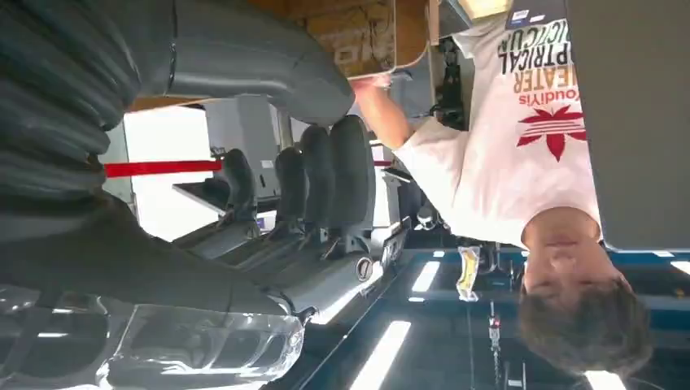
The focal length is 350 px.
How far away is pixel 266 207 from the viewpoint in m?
1.272
